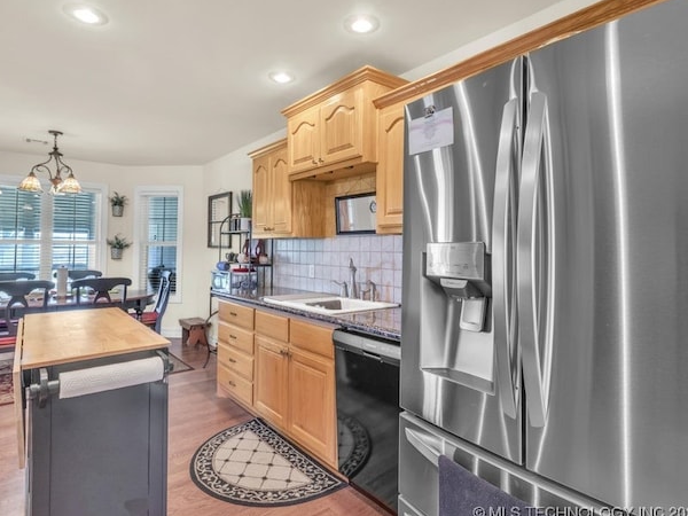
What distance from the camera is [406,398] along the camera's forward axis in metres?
1.39

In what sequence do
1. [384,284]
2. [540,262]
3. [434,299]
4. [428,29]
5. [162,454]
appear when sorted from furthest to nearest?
1. [384,284]
2. [428,29]
3. [162,454]
4. [434,299]
5. [540,262]

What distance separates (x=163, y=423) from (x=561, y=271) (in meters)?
1.66

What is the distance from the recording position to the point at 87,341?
5.55 feet

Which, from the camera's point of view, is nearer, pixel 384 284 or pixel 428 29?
pixel 428 29

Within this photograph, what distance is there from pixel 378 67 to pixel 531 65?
1.82 m

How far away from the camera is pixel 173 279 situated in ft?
18.9

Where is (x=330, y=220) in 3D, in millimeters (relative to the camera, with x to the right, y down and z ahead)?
(-112, -315, 3338)

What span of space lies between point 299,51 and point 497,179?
6.10 ft

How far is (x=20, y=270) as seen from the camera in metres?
5.13

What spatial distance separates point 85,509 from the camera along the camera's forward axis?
5.10ft

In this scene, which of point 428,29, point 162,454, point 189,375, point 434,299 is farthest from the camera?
point 189,375

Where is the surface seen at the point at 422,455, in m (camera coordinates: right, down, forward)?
(0.26, 0.65, 1.33)

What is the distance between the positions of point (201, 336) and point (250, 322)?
2.52m

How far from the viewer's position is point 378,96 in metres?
2.45

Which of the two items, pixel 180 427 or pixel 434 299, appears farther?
pixel 180 427

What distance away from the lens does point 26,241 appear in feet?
16.9

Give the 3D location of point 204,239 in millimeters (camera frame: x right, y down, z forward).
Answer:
(-1992, -272, 5657)

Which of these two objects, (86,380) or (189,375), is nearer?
(86,380)

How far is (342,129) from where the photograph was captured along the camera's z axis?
256 cm

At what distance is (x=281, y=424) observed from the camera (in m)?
2.62

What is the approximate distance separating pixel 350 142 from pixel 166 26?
1199mm

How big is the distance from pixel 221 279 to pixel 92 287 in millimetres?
1202
